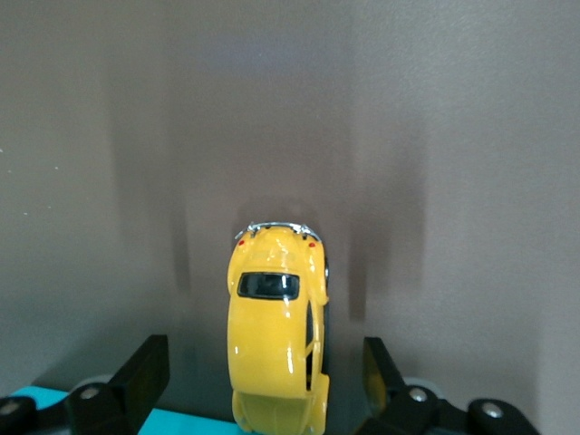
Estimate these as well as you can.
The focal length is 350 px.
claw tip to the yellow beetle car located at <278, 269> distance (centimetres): 4.3
